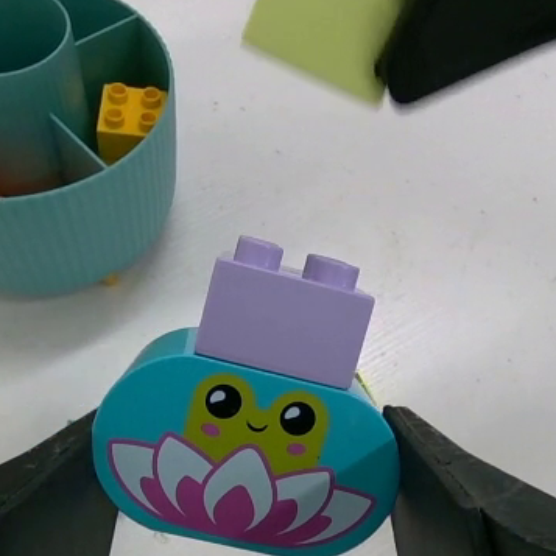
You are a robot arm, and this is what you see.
### What gripper opening do I need for the lilac two-stud brick seen at (288, 306)? Answer in a sentence.
It measures about 2.1 centimeters.

### The lilac two-stud brick seen at (288, 306): how long? Answer in a sentence.
It measures roughly 3.1 centimeters.

### Compute the depth of the lilac two-stud brick seen at (288, 306) in camera coordinates. Tell me briefly.
Maybe 11.5 centimeters.

